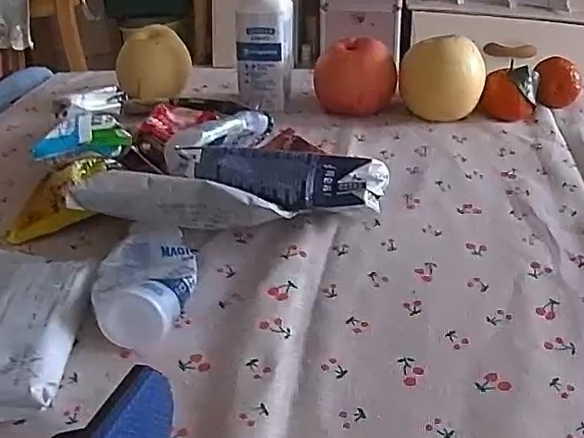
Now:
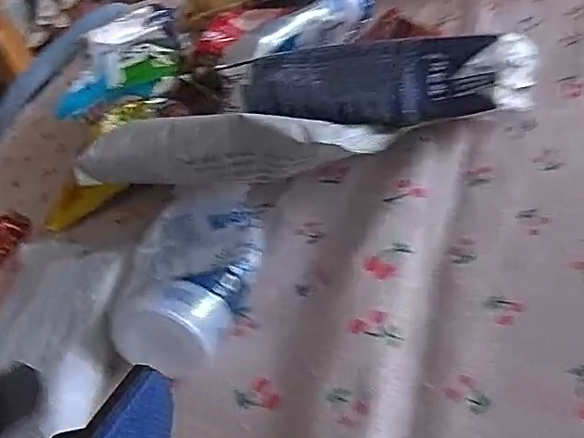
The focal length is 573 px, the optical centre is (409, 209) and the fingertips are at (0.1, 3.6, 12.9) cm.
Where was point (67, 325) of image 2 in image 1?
[50, 305]
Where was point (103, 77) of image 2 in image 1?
[75, 133]
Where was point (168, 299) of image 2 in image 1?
[145, 289]
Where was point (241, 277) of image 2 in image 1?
[187, 286]
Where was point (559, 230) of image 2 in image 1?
[393, 284]
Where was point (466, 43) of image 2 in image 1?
[347, 161]
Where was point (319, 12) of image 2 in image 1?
[240, 122]
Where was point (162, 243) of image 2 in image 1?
[123, 260]
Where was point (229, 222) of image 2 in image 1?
[175, 253]
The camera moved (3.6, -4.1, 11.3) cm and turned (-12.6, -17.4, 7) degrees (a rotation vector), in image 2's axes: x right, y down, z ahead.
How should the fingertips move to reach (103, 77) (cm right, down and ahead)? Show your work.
Match in image 1: (75, 133)
Lens distortion: too large to triangulate
Estimated depth ≈ 27.5 cm
Right of the camera ≈ -16.7 cm
Down from the camera ≈ -7.2 cm
Offset = (right, down, depth) - fingertips = (-16.7, -7.2, 27.5) - (0.1, 3.6, 12.9) = (-16.8, -10.8, 14.6) cm
Between the fingers? no
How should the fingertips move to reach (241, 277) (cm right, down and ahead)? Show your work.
Match in image 1: (187, 286)
Lens distortion: too large to triangulate
Estimated depth ≈ 20.1 cm
Right of the camera ≈ -6.1 cm
Down from the camera ≈ 2.5 cm
Offset = (right, down, depth) - fingertips = (-6.1, 2.5, 20.1) - (0.1, 3.6, 12.9) = (-6.2, -1.1, 7.2) cm
Between the fingers? no
